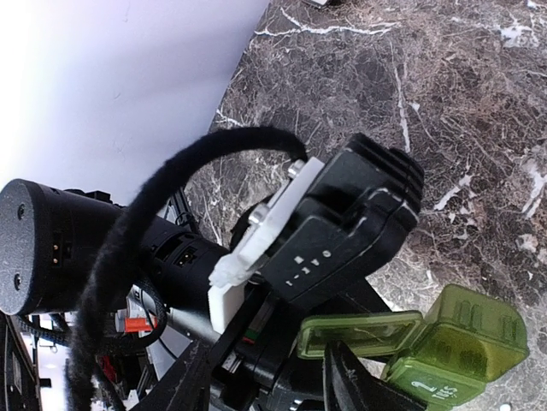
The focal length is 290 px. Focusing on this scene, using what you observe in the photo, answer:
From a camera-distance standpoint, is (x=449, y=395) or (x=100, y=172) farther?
(x=100, y=172)

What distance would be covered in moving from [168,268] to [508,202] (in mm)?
222

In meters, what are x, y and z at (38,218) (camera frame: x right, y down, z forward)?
(-0.082, 0.005, 0.084)

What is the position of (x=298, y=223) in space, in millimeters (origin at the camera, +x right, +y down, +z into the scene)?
(8, 4, 71)

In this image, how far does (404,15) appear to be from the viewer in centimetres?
22.5

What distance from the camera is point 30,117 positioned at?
16.05 inches

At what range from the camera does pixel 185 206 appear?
596mm

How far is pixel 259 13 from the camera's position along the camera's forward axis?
45.0 centimetres

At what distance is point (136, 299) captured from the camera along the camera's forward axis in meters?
0.150

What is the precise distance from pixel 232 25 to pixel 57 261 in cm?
50.0

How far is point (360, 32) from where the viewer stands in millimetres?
271

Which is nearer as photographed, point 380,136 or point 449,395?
point 449,395

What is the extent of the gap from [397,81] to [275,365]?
0.820 feet

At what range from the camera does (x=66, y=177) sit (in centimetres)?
51.4

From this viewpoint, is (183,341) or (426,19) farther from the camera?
(183,341)

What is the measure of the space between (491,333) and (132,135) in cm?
59.1

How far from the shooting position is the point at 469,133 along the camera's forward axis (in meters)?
0.182

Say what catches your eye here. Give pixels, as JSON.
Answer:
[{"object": "organizer", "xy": [458, 342]}]
